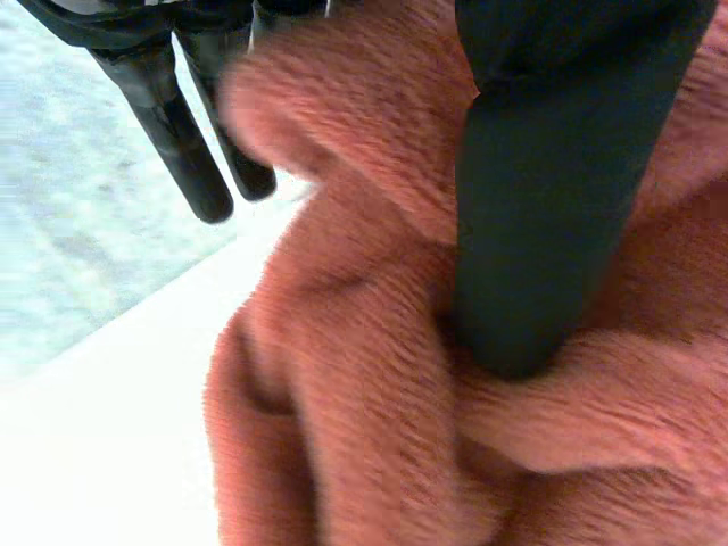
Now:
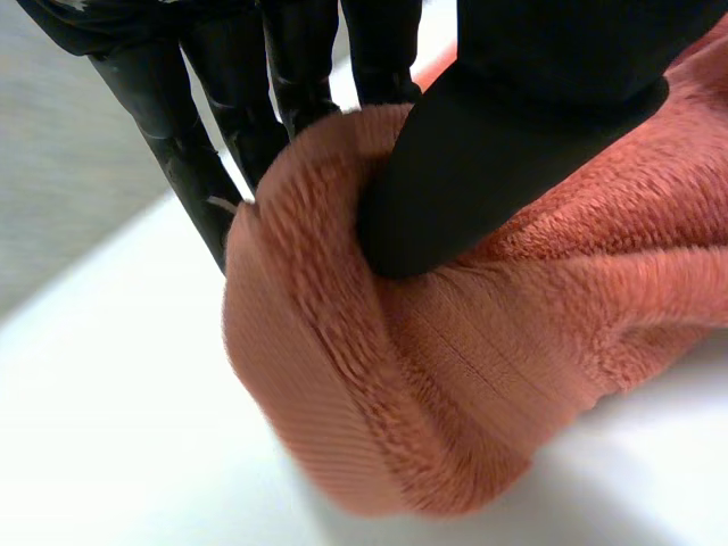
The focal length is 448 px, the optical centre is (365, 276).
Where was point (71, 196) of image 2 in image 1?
out of view
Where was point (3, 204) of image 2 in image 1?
out of view
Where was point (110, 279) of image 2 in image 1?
out of view
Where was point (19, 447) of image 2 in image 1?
out of view
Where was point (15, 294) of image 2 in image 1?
out of view
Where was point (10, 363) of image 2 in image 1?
out of view
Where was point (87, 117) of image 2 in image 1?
out of view
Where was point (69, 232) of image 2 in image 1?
out of view
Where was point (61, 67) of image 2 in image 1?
out of view
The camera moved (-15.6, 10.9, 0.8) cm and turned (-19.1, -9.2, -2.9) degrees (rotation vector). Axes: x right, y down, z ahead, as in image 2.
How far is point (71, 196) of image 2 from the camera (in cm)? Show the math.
In image 1: out of view, so can't triangulate
Estimated depth ≈ 51.2 cm
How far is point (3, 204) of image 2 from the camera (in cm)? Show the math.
In image 1: out of view, so can't triangulate
Estimated depth ≈ 48.2 cm
